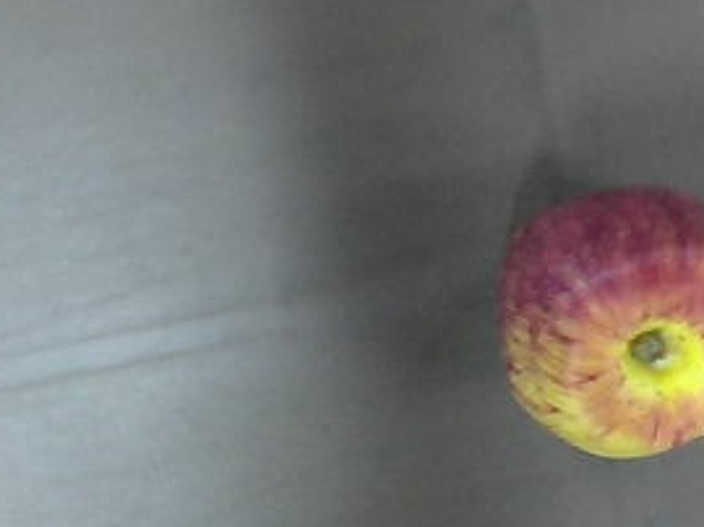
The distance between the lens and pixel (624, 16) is 350 mm.
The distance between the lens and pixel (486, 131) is 358 mm.
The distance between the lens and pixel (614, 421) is 313 mm.
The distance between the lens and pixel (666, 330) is 307 mm.
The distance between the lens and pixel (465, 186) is 361 mm.
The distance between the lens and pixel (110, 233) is 365 mm.
